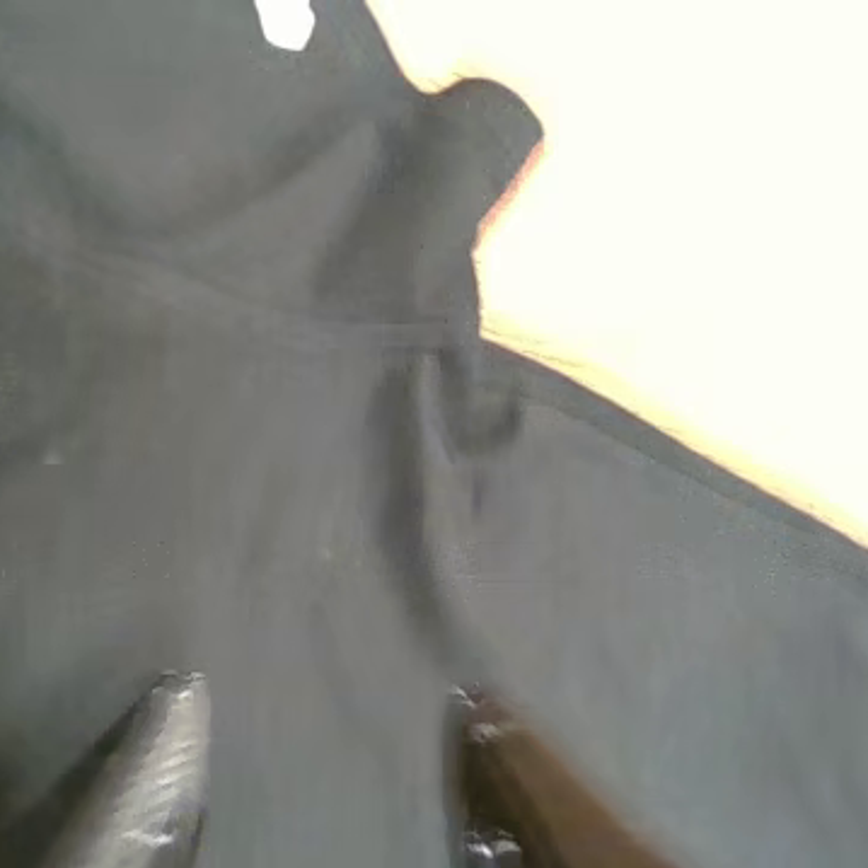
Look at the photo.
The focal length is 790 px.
Question: distance left right from fingers to the black soft T-shirt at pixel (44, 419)? Answer in cm. Number only. Count right as positive.
Answer: -6.2

Question: how far ahead of the gripper tips is the black soft T-shirt along its axis
Answer in cm. Number only.
Answer: 8.7

